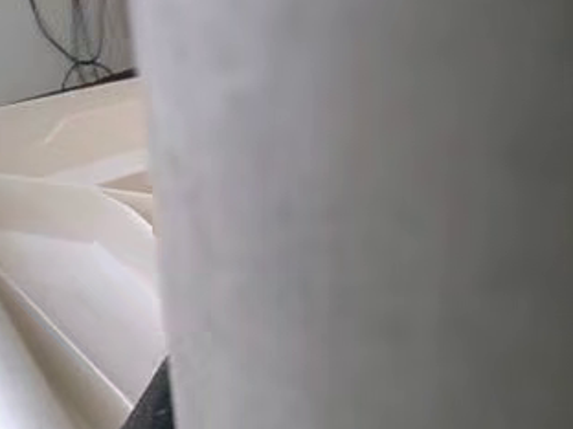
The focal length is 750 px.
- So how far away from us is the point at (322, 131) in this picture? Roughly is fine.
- 5 cm
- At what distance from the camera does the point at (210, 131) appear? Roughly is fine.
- 5 cm
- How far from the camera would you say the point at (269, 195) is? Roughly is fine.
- 5 cm
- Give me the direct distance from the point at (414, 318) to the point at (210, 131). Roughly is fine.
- 2 cm
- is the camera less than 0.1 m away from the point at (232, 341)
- yes
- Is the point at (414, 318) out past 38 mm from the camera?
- yes
